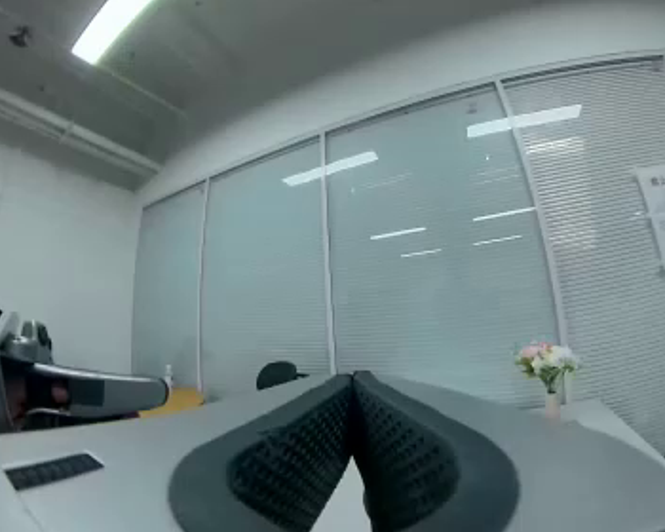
farther from camera: pixel (479, 181) or pixel (215, 386)?
Answer:
pixel (215, 386)
How far from the camera would you say pixel (464, 388) is (feet)?
Answer:
4.1
What is the direct line distance between pixel (133, 301) and pixel (464, 388) (feet)?
Answer:
9.8
In terms of distance from the camera, by what margin does pixel (133, 301) exceed pixel (502, 56) (feet)?
Answer:
4.4
what is distance of pixel (521, 132) to the camera
Use feet.
Answer:
4.1
Distance of pixel (436, 192) from the lens (feet)?
Answer:
4.7
